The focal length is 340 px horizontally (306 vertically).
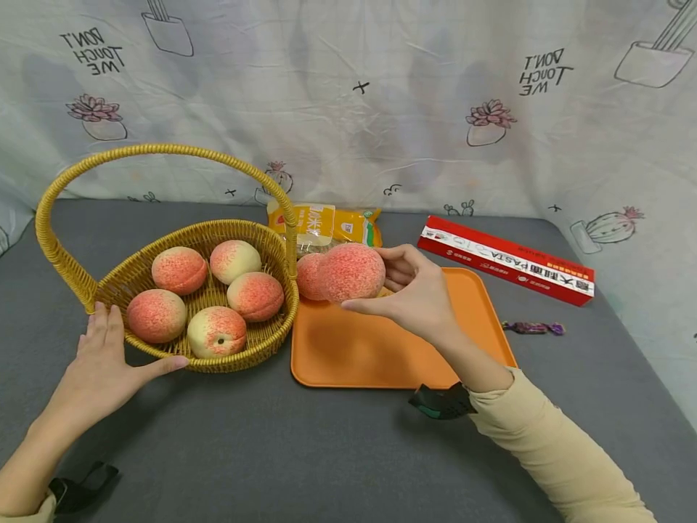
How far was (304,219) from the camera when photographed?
0.58 m

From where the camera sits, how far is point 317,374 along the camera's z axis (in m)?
0.45

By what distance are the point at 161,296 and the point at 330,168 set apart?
14.68 inches

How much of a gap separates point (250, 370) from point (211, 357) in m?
0.07

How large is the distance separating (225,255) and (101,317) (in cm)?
17.0

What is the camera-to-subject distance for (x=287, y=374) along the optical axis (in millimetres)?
441

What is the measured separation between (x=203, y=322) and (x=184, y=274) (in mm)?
102

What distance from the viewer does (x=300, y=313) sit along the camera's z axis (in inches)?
20.01

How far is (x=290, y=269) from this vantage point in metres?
0.43

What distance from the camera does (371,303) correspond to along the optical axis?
0.33m

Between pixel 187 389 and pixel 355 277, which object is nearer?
pixel 355 277

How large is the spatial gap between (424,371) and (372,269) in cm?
21.4

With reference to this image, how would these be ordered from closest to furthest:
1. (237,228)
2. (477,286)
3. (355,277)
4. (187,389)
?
1. (355,277)
2. (187,389)
3. (237,228)
4. (477,286)

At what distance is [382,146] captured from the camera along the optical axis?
22.58 inches

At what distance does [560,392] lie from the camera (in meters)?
0.49

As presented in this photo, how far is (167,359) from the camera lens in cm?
34.1

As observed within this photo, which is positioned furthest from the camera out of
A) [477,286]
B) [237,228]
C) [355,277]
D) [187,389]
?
[477,286]

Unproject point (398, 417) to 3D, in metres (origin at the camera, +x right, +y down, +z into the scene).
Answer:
(0.062, 0.214, 0.428)

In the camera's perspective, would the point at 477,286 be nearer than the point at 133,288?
No

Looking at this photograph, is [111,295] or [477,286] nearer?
[111,295]

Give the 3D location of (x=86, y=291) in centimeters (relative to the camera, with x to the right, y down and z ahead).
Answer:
(-30.0, 3.9, 36.0)

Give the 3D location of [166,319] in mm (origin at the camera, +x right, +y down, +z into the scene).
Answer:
(-226, 79, 399)

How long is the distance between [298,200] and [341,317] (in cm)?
27.1
